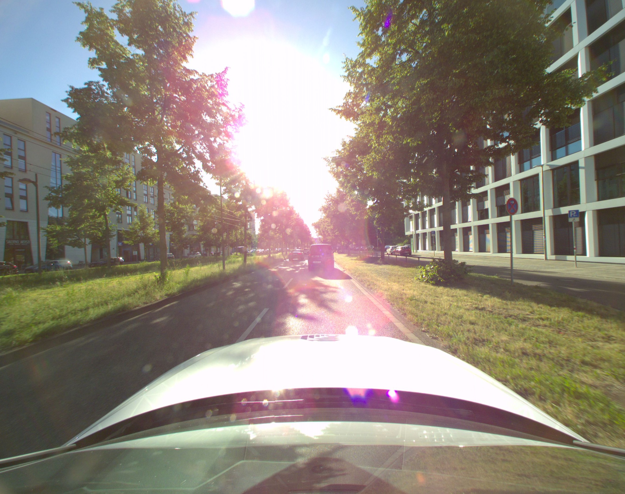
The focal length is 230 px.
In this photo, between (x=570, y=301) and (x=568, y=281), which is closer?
(x=570, y=301)

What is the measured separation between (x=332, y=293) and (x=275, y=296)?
1.88 meters

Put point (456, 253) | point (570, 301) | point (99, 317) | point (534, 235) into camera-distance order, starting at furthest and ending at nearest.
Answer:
point (456, 253) → point (534, 235) → point (570, 301) → point (99, 317)

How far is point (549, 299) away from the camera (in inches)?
227

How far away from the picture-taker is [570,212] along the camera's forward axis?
1343cm

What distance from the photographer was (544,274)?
11117mm

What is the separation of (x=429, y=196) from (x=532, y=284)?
4.69 metres

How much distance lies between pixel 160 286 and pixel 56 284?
8.56 m

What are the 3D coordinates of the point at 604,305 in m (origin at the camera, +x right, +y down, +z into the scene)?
(6.32, 1.30, 5.13)

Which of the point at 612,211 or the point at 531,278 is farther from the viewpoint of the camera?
the point at 612,211

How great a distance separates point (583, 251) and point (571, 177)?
5143mm

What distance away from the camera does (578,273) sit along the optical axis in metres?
11.3

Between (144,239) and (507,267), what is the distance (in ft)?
154

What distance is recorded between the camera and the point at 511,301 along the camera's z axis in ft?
18.7

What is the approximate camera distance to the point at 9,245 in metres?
31.9

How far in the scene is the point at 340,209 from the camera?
35255mm

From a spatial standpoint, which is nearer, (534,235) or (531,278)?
(531,278)

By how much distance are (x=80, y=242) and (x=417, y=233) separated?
159 ft

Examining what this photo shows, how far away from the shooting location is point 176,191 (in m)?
10.1

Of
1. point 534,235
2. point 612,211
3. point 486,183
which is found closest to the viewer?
point 612,211

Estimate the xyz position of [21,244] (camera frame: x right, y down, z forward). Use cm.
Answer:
(-4185, -10, 3312)

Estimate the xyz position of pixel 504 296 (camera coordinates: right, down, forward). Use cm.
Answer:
(499, 133, 622)

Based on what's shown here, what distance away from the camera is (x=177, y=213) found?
29.4 metres
